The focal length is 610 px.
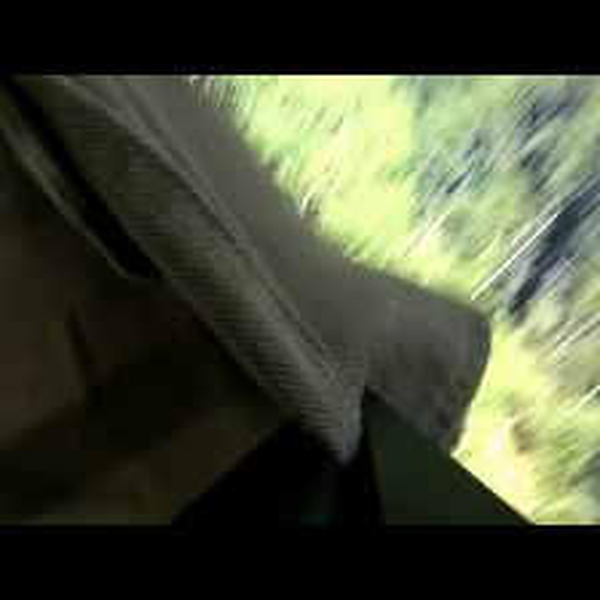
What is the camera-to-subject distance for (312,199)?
12.29 inches

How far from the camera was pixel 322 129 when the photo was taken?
310mm

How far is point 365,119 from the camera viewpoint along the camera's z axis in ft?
1.008

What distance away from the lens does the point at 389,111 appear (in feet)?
1.002

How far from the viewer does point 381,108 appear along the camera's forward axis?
1.004 feet

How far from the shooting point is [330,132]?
309 millimetres

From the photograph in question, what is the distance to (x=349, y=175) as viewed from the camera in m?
0.309
